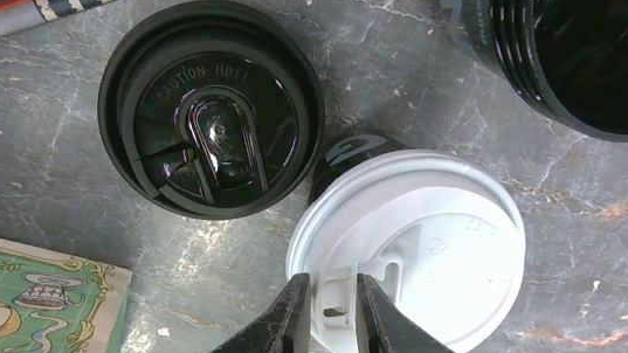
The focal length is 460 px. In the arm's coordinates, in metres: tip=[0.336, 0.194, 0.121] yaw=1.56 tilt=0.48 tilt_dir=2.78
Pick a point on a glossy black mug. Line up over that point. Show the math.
Glossy black mug: at (598, 33)
Spot straight below the gripper: (333, 282)
Offset right in the image ≈ 0.120 m
Offset up in the image ≈ 0.073 m
Image right, in the arm's axes = (cos(yaw), sin(yaw)) = (cos(1.56), sin(1.56)) = (0.011, 1.000)
Image up, in the arm's axes = (-sin(yaw), cos(yaw)) = (-1.000, 0.011)
Move = offset right × image right + offset up × image up = 0.120 × (0.011, 1.000) + 0.073 × (-1.000, 0.011) = (-0.072, 0.121) m
New position = tip + move = (0.336, 0.194) + (-0.072, 0.121) = (0.264, 0.315) m
Distance to move = √((-0.072)² + 0.121²) = 0.141 m
Lined up before moving (within 0.02 m)? 0.141 ≥ 0.02, so no
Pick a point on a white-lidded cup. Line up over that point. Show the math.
White-lidded cup: at (419, 249)
Spot straight below the gripper: (333, 282)
Offset right in the image ≈ 0.031 m
Offset up in the image ≈ 0.007 m
Image right, in the arm's axes = (cos(yaw), sin(yaw)) = (cos(1.56), sin(1.56)) = (0.011, 1.000)
Image up, in the arm's axes = (-sin(yaw), cos(yaw)) = (-1.000, 0.011)
Move = offset right × image right + offset up × image up = 0.031 × (0.011, 1.000) + 0.007 × (-1.000, 0.011) = (-0.007, 0.031) m
New position = tip + move = (0.336, 0.194) + (-0.007, 0.031) = (0.329, 0.225) m
Distance to move = √((-0.007)² + 0.031²) = 0.032 m
Lined up before moving (within 0.02 m)? 0.032 ≥ 0.02, so no
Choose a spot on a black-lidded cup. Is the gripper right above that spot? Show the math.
Black-lidded cup: at (211, 108)
Spot straight below the gripper: (333, 282)
Offset right in the image ≈ -0.037 m
Offset up in the image ≈ 0.048 m
Image right, in the arm's axes = (cos(yaw), sin(yaw)) = (cos(1.56), sin(1.56)) = (0.011, 1.000)
Image up, in the arm's axes = (-sin(yaw), cos(yaw)) = (-1.000, 0.011)
Move = offset right × image right + offset up × image up = -0.037 × (0.011, 1.000) + 0.048 × (-1.000, 0.011) = (-0.048, -0.036) m
New position = tip + move = (0.336, 0.194) + (-0.048, -0.036) = (0.288, 0.158) m
Distance to move = √((-0.048)² + (-0.036)²) = 0.060 m
Lined up (within 0.02 m)? 0.060 ≥ 0.02, so no
